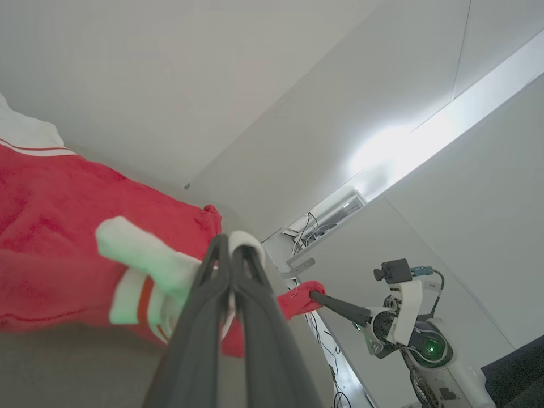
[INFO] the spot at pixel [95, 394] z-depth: 18.7 centimeters
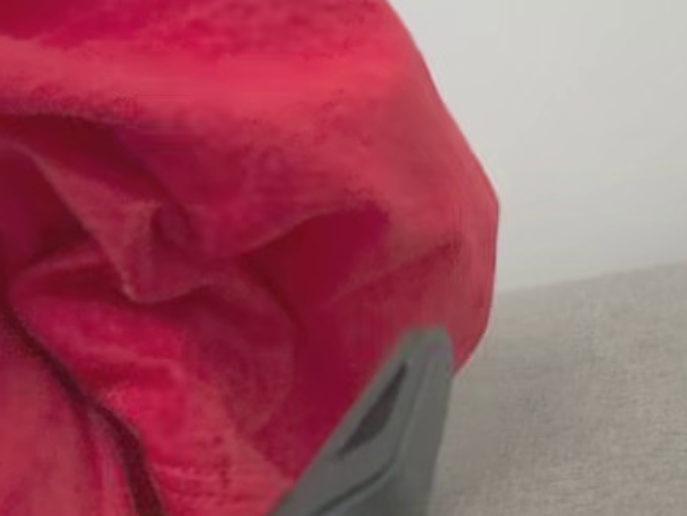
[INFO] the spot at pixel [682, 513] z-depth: 23.2 centimeters
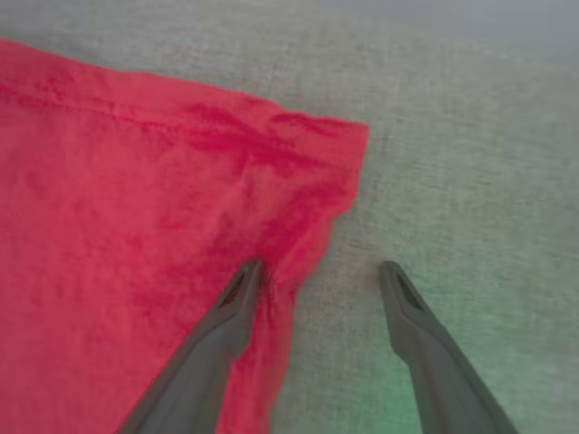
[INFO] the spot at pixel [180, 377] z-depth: 6.7 centimeters
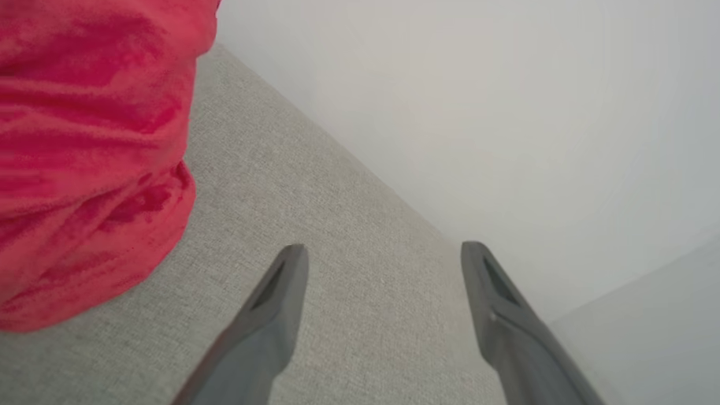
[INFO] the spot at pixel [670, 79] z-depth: 48.4 centimeters
